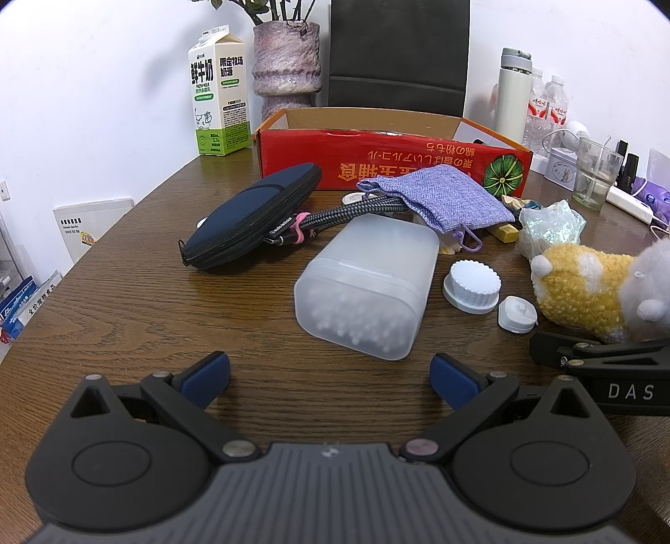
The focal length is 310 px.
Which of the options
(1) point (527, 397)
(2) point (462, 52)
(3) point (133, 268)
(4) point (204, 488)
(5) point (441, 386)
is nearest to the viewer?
(4) point (204, 488)

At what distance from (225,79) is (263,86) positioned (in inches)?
3.45

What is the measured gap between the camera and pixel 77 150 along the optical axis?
645 millimetres

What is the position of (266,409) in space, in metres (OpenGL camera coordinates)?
(-0.031, -0.061, -0.137)

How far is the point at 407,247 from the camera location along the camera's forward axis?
0.172 m

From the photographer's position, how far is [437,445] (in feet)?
0.197

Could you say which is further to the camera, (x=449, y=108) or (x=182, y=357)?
(x=449, y=108)

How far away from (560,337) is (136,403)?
0.184m

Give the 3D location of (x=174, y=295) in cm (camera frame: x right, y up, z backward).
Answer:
(-10.9, -1.0, -19.9)

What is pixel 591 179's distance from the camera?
351 millimetres

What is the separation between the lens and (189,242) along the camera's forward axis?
205mm

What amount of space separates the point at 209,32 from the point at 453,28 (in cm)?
42.1

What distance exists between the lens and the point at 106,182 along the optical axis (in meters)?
0.719

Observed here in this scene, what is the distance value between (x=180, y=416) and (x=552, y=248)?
21.0cm

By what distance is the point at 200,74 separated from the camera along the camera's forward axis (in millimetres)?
396

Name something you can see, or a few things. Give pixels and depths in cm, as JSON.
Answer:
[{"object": "frosted swab box", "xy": [364, 288], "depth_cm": 14.1}]

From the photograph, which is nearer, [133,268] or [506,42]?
[133,268]

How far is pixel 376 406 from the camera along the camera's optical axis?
139mm
